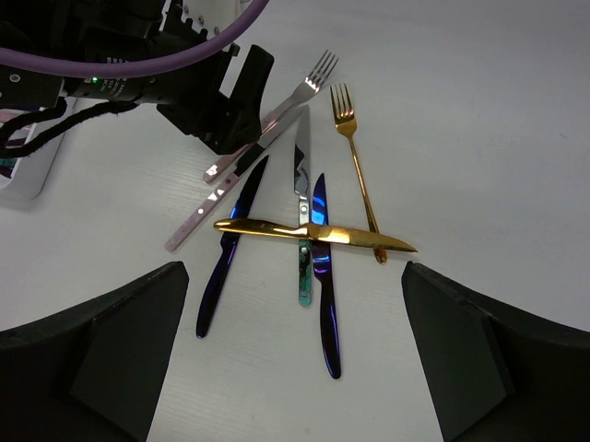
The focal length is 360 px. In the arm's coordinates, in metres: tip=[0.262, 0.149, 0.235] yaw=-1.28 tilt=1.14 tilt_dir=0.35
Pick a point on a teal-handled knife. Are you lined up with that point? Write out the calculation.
Teal-handled knife: at (302, 276)
Where the gripper would land if it went straight down: (322, 303)
Offset right in the picture ≈ -0.019 m
Offset up in the picture ≈ 0.027 m
Picture right, in the arm's axes = (cos(yaw), sin(yaw)) = (cos(-1.28), sin(-1.28)) = (0.287, -0.958)
Picture up, in the arm's axes = (-sin(yaw), cos(yaw)) = (0.958, 0.287)
Move = offset right × picture right + offset up × picture up = -0.019 × (0.287, -0.958) + 0.027 × (0.958, 0.287) = (0.020, 0.026) m
Target = tip + move = (0.262, 0.149) + (0.020, 0.026) = (0.282, 0.175) m
Length of the move = √(0.020² + 0.026²) = 0.033 m
Lined up (within 0.02 m)? 0.033 ≥ 0.02, so no
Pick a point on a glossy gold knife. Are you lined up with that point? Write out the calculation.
Glossy gold knife: at (313, 233)
Where the gripper would land if it went straight down: (322, 303)
Offset right in the picture ≈ -0.007 m
Offset up in the picture ≈ 0.071 m
Picture right, in the arm's axes = (cos(yaw), sin(yaw)) = (cos(-1.28), sin(-1.28)) = (0.287, -0.958)
Picture up, in the arm's axes = (-sin(yaw), cos(yaw)) = (0.958, 0.287)
Move = offset right × picture right + offset up × picture up = -0.007 × (0.287, -0.958) + 0.071 × (0.958, 0.287) = (0.066, 0.027) m
Target = tip + move = (0.262, 0.149) + (0.066, 0.027) = (0.328, 0.176) m
Length of the move = √(0.066² + 0.027²) = 0.071 m
Lined up (within 0.02 m)? 0.071 ≥ 0.02, so no
